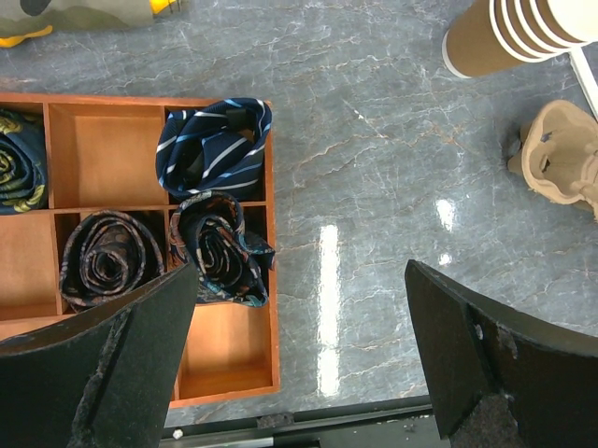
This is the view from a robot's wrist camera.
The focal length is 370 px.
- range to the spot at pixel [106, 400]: 8.3cm
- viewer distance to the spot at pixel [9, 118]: 26.3cm
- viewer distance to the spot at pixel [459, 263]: 42.7cm
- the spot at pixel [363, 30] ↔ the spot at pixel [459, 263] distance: 28.0cm
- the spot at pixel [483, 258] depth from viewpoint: 43.5cm
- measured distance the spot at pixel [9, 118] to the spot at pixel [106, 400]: 27.3cm
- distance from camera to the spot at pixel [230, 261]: 31.7cm
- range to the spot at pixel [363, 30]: 38.0cm
